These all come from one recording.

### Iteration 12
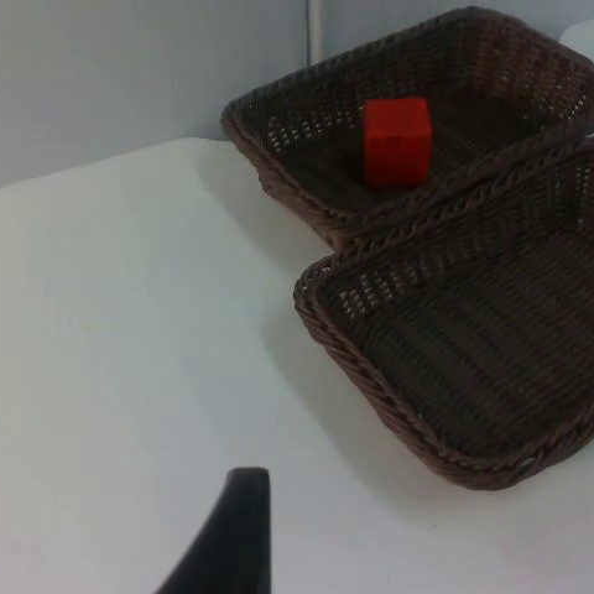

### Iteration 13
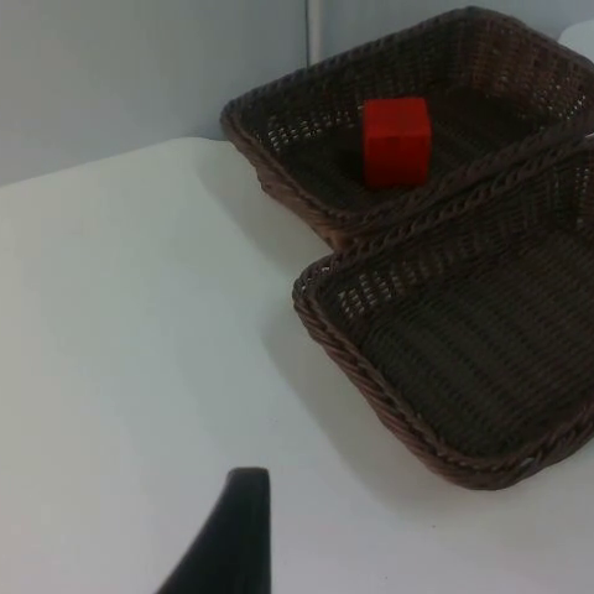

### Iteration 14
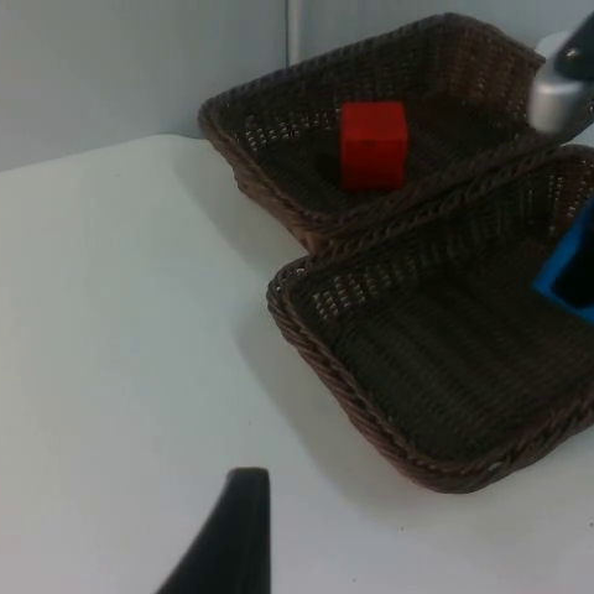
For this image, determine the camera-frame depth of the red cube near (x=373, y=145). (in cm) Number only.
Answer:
58.9
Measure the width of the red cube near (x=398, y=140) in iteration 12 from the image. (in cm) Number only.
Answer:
5.1
